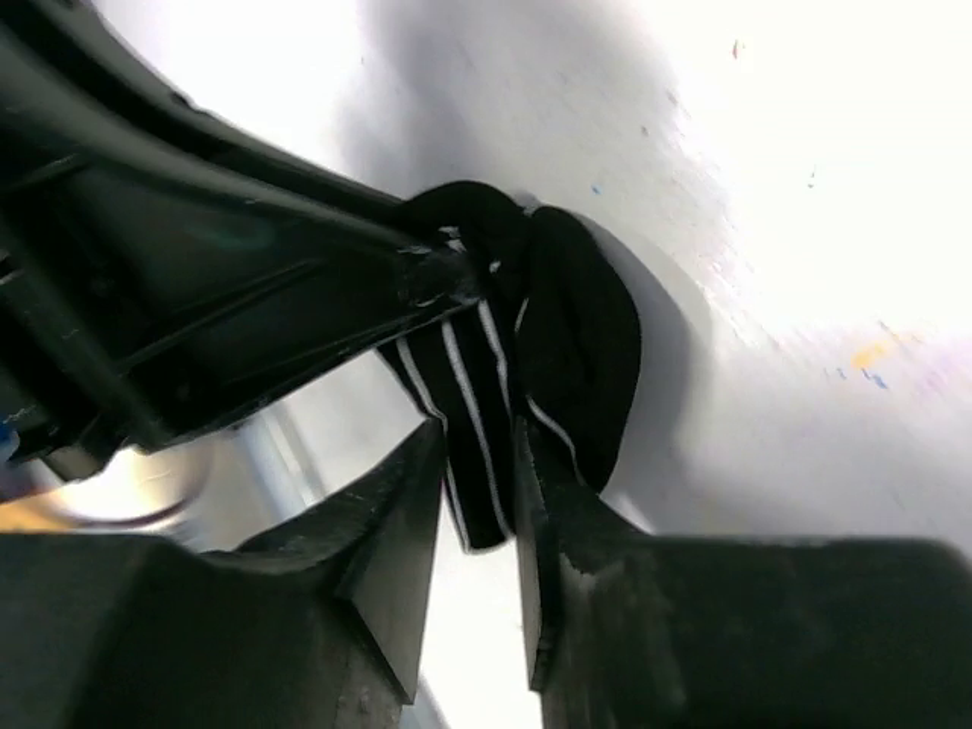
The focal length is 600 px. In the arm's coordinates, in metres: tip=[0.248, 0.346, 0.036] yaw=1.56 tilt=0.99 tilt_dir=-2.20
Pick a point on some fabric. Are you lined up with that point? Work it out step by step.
Fabric: pixel (544, 353)
Going straight down, the gripper lands at: (483, 432)
Error right in the picture ≈ 0.012 m
Error up in the picture ≈ 0.023 m
Picture right, in the arm's axes = (cos(yaw), sin(yaw)) = (cos(1.56), sin(1.56)) = (0.011, 1.000)
Picture up, in the arm's axes = (-sin(yaw), cos(yaw)) = (-1.000, 0.011)
Move = error right × picture right + error up × picture up = 0.012 × (0.011, 1.000) + 0.023 × (-1.000, 0.011) = (-0.023, 0.012) m
Target = tip + move = (0.248, 0.346) + (-0.023, 0.012) = (0.225, 0.358) m
Length of the move = √((-0.023)² + 0.012²) = 0.026 m
Lined up (within 0.02 m)? 0.026 ≥ 0.02, so no
